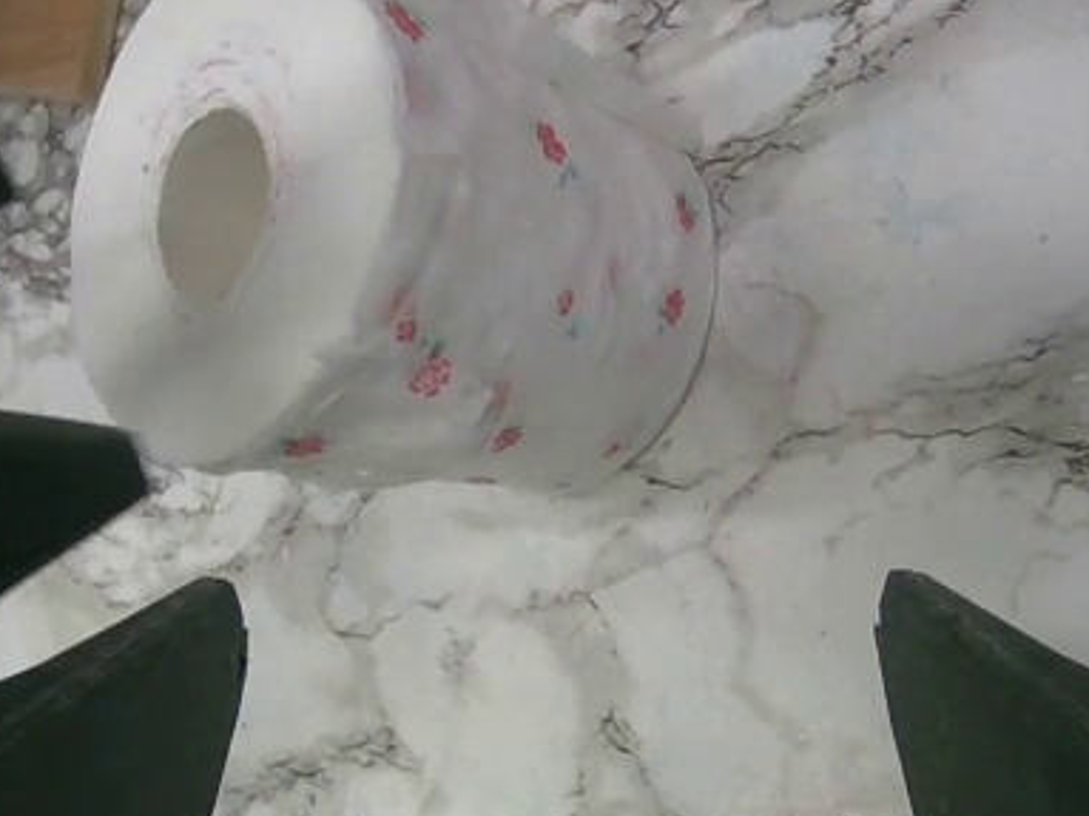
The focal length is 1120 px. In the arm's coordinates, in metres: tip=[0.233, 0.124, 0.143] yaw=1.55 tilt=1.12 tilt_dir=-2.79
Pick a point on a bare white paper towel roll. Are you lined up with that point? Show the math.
Bare white paper towel roll: pixel (396, 237)
Going straight down, the gripper lands at: (925, 592)
Offset right in the image ≈ -0.048 m
Offset up in the image ≈ 0.064 m
Image right, in the arm's axes = (cos(yaw), sin(yaw)) = (cos(1.55), sin(1.55)) = (0.021, 1.000)
Image up, in the arm's axes = (-sin(yaw), cos(yaw)) = (-1.000, 0.021)
Move = offset right × image right + offset up × image up = -0.048 × (0.021, 1.000) + 0.064 × (-1.000, 0.021) = (-0.065, -0.047) m
New position = tip + move = (0.233, 0.124) + (-0.065, -0.047) = (0.168, 0.077) m
Length of the move = √((-0.065)² + (-0.047)²) = 0.080 m
Lined up (within 0.02 m)? 0.080 ≥ 0.02, so no
